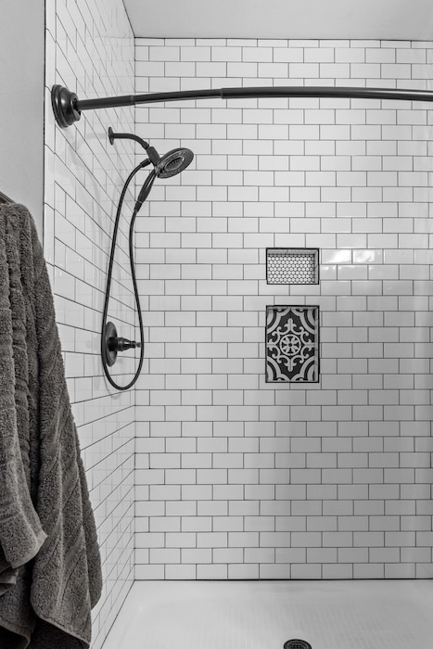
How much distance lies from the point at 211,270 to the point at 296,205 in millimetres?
487

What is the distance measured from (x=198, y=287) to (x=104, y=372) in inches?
28.2

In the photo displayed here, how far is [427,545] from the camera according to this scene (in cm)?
243

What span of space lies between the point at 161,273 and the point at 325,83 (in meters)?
1.16

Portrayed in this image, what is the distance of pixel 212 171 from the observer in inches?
101

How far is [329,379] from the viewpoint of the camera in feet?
8.20

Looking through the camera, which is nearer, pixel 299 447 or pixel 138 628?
pixel 138 628

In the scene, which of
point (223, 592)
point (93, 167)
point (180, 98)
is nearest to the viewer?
point (180, 98)

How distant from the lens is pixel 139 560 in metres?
2.47

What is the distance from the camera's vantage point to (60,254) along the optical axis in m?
1.57

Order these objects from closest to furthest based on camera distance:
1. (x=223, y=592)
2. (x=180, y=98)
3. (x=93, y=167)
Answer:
(x=180, y=98), (x=93, y=167), (x=223, y=592)

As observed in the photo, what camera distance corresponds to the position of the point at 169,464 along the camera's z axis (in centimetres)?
250

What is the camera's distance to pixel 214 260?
2.54 metres

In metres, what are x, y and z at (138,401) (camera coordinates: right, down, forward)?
(-0.35, 0.36, 2.52)

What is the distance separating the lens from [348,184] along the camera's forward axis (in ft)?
8.40

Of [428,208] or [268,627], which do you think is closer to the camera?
[268,627]

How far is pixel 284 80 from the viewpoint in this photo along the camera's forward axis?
2.63 meters

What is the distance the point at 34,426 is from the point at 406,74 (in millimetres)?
2413

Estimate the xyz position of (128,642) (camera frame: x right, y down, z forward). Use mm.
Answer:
(-328, 1184, 1983)

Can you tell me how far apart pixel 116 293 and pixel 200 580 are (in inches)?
53.3

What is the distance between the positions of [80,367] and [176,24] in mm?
1705

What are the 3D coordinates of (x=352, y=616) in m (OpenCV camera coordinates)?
(0.56, 1.19, 2.15)

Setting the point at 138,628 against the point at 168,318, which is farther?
the point at 168,318
